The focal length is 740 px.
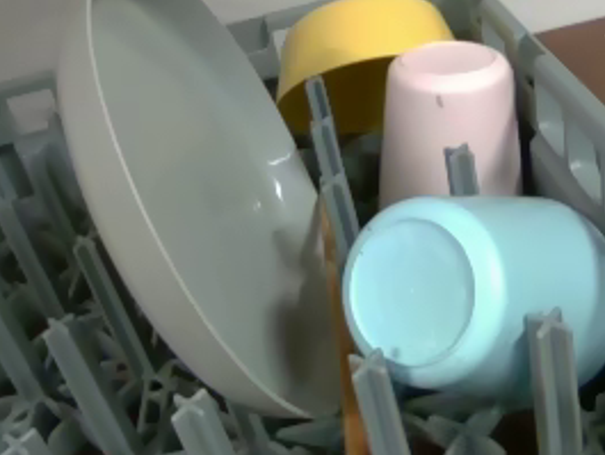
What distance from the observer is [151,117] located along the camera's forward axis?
275 millimetres

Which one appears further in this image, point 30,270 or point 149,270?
point 30,270

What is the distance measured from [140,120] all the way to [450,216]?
0.383 ft

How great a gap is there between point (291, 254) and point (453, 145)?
3.43 inches

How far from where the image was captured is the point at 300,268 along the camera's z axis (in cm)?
33.0

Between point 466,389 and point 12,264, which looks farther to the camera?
point 12,264

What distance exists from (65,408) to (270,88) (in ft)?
0.80

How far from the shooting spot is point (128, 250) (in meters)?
0.20

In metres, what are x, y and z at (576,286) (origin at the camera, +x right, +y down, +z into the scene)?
(0.088, 0.019, 0.236)

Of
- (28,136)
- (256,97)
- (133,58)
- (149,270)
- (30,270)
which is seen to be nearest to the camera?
(149,270)

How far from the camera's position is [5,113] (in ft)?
1.64

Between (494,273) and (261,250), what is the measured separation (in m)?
0.13

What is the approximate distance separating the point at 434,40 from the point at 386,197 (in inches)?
3.71

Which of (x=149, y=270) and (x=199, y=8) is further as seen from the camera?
(x=199, y=8)

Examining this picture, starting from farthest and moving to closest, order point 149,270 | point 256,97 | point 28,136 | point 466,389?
point 28,136
point 256,97
point 466,389
point 149,270

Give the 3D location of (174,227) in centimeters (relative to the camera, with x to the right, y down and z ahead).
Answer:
(-4.5, 0.0, 26.3)

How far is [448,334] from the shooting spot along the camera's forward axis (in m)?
0.21

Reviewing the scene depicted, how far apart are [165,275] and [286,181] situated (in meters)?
0.16

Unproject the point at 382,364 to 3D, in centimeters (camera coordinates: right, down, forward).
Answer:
(2.4, 4.0, 22.2)

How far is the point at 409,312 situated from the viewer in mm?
222

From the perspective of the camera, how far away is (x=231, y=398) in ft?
0.74

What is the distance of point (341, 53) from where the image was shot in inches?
15.20

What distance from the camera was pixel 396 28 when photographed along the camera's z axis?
1.268 feet
